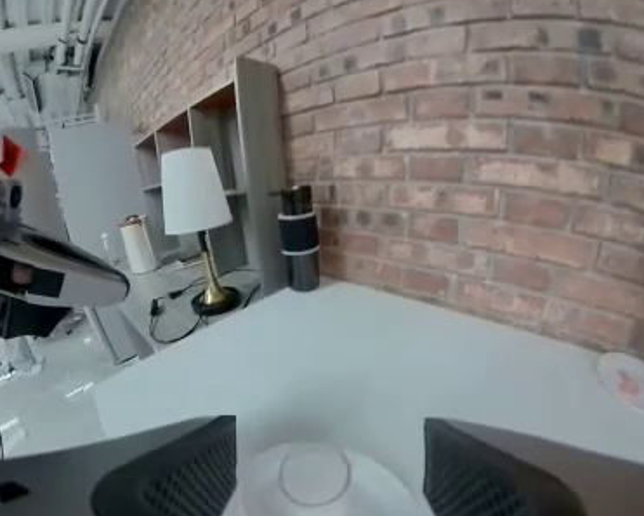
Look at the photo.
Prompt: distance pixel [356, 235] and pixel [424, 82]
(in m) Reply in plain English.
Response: Straight line: 0.356 m.

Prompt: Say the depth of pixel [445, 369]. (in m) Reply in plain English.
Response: The camera is 0.358 m from pixel [445, 369].

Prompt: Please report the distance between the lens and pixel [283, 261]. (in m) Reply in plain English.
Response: Pixel [283, 261] sits about 0.750 m away.

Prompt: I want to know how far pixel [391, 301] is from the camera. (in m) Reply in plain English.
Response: The depth is 0.577 m.

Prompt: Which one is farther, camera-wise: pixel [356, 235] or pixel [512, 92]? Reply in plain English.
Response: Pixel [356, 235] is more distant.

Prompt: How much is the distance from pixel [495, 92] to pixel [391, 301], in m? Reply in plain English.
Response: It's about 0.456 m.

